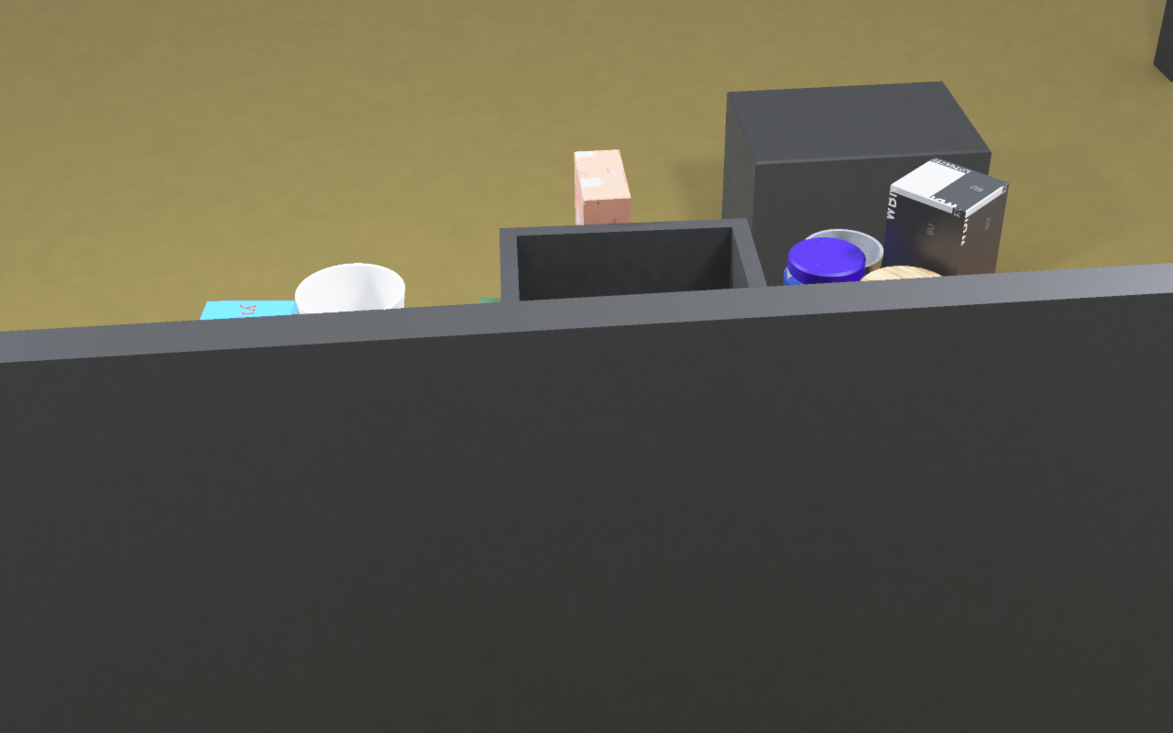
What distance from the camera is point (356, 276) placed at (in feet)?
4.26

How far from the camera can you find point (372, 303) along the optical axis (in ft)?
4.29

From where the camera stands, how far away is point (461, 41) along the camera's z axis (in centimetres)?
401.5

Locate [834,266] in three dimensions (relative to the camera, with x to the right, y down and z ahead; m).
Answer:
(0.205, -0.083, 1.259)

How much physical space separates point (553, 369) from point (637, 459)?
5.2 centimetres

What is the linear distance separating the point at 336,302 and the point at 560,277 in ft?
0.67

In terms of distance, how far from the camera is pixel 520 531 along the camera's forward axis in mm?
579

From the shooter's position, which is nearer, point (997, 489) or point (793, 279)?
point (997, 489)

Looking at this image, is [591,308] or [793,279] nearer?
[591,308]

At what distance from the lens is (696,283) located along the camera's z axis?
1.25 m

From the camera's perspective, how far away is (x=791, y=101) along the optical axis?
2906 mm

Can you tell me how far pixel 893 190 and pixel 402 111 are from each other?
8.442 ft

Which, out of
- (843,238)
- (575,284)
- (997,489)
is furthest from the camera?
(843,238)

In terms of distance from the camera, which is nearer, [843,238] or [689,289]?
[689,289]

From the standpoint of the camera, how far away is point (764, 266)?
2818 millimetres

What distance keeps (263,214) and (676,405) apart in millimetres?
2807

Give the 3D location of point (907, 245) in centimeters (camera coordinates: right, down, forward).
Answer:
(26.2, -9.9, 124.3)

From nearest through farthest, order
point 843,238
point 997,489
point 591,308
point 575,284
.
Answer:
1. point 591,308
2. point 997,489
3. point 575,284
4. point 843,238

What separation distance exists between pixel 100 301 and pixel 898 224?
209.7 centimetres

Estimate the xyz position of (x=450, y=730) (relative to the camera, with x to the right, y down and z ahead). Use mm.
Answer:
(-57, 152, 636)

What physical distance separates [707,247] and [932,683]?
631 millimetres

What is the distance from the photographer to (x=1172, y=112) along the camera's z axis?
3603mm

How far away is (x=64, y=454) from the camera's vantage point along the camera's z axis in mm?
540
